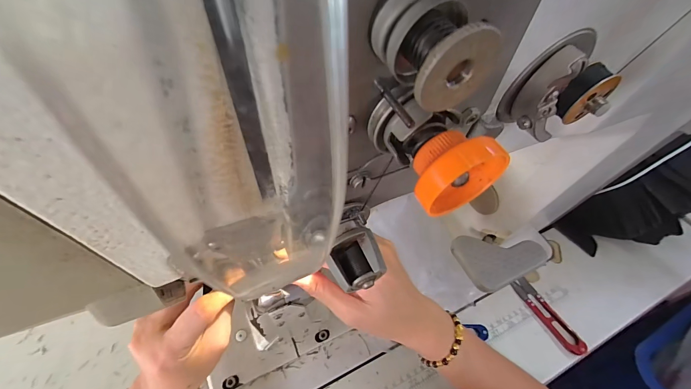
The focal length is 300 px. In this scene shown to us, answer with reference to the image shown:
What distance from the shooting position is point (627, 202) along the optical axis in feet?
1.345

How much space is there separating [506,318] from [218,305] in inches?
14.42

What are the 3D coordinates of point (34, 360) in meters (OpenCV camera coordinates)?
(-0.369, 0.197, 0.361)

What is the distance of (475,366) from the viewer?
276 mm

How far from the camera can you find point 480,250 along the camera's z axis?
0.367 metres

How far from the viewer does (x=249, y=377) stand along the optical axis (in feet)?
1.136

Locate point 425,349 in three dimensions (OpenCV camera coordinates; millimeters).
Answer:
(68, 131, 258)

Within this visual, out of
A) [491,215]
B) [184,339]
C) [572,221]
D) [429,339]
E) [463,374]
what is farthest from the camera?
[572,221]

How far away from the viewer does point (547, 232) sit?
501 millimetres

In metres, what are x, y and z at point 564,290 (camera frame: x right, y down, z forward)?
(0.304, 0.134, 0.423)

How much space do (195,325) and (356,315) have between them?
0.109m

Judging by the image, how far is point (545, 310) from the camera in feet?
1.324

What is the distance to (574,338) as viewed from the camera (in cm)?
37.6

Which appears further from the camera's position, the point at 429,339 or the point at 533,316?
the point at 533,316

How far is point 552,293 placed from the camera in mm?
426

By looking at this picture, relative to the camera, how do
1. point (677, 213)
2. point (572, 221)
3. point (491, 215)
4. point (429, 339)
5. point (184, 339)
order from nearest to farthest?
point (184, 339) < point (429, 339) < point (491, 215) < point (677, 213) < point (572, 221)

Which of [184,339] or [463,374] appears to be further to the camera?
[463,374]

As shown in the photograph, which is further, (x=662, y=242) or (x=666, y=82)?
(x=662, y=242)

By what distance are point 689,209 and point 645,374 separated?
250 millimetres

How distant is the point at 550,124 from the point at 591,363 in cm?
58.9

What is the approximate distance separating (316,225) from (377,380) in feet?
1.054

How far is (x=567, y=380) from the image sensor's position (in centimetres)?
59.6

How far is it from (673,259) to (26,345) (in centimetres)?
86.4
